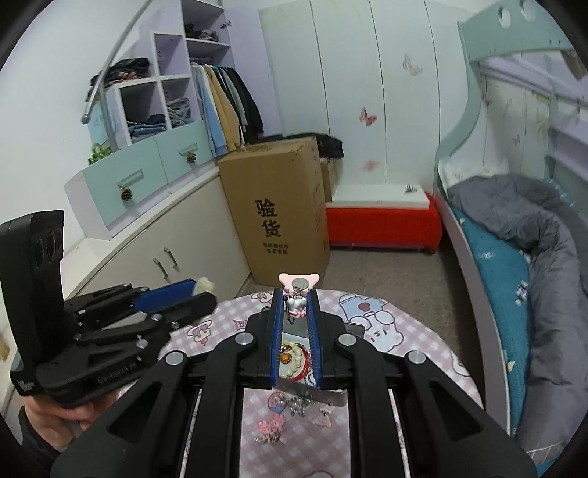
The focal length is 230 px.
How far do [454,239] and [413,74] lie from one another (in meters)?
1.072

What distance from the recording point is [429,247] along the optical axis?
133.7 centimetres

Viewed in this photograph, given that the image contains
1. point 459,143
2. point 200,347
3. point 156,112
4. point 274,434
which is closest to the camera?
point 274,434

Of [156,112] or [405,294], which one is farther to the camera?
[405,294]

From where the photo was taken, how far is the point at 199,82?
951mm

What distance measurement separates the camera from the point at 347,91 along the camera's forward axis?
1247 millimetres

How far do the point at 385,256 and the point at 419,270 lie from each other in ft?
0.867

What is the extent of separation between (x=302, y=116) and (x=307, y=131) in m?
0.119

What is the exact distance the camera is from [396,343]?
281 mm

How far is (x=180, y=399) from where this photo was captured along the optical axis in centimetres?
4.8

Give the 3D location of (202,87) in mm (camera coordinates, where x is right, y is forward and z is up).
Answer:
(-499, 967, 831)

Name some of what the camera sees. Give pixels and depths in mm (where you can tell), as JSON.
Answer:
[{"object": "small charm", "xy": [298, 294], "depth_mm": 128}, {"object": "cardboard box", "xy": [279, 213], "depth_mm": 1112}, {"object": "red bench", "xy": [382, 224], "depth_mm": 1344}, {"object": "bunk bed", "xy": [495, 288]}]

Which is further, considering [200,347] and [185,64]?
[185,64]

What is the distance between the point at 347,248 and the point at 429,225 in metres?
0.616

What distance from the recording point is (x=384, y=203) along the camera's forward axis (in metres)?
1.327

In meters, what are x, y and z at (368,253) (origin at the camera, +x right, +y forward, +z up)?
(0.522, 1.526, -0.100)

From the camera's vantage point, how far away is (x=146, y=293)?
0.152m

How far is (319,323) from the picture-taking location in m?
0.088
